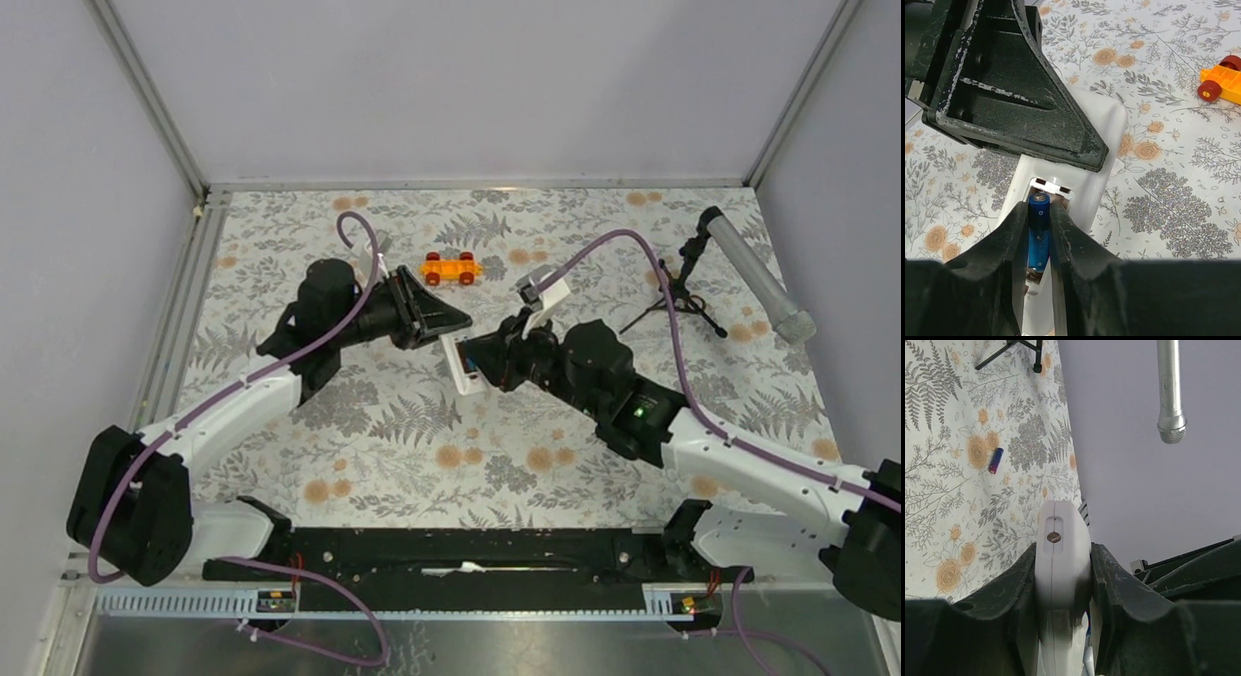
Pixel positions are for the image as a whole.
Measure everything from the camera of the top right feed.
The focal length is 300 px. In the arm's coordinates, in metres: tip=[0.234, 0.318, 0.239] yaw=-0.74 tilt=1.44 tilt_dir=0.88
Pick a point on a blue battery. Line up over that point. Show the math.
Blue battery: at (1038, 234)
Spot straight below the gripper: (1038, 208)
Offset right in the picture ≈ -0.001 m
Offset up in the picture ≈ -0.012 m
Picture right, in the arm's axes = (cos(yaw), sin(yaw)) = (cos(-0.74), sin(-0.74)) = (0.738, -0.674)
Picture up, in the arm's axes = (-sin(yaw), cos(yaw)) = (0.674, 0.738)
Move = offset right * picture right + offset up * picture up = -0.001 * (0.738, -0.674) + (-0.012) * (0.674, 0.738) = (-0.009, -0.008) m
Goal = tip + move = (0.234, 0.318) + (-0.009, -0.008) = (0.225, 0.310) m
Length of the move = sqrt((-0.009)^2 + (-0.008)^2) = 0.012 m
Lined up to begin with (within 0.02 m)? 0.012 < 0.02, so yes
